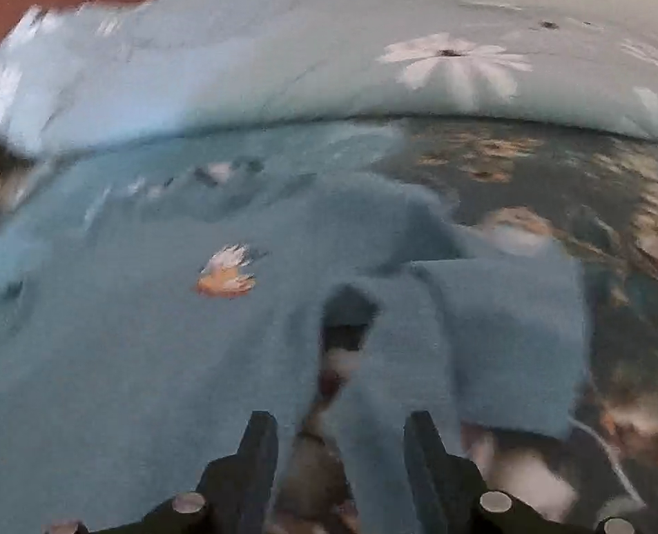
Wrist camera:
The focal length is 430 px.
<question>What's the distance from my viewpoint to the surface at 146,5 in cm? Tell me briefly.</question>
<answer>Roughly 95.2 cm from the viewpoint.</answer>
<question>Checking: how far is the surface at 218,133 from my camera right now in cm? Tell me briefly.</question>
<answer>It's 54.3 cm away.</answer>
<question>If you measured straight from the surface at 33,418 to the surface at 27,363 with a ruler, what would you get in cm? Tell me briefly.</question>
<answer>The distance is about 5.9 cm.</answer>
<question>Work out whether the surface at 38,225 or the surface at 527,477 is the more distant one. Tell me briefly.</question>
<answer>The surface at 38,225 lies farther out.</answer>
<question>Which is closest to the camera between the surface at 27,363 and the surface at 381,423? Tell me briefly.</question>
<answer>The surface at 381,423 is closer to the camera.</answer>
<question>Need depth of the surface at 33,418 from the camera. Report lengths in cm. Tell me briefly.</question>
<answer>Maybe 21.1 cm.</answer>
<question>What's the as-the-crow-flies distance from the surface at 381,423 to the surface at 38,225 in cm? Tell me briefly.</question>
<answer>Somewhere around 53.1 cm.</answer>
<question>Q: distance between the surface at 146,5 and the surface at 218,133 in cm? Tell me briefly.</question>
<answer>Around 79.2 cm, point to point.</answer>
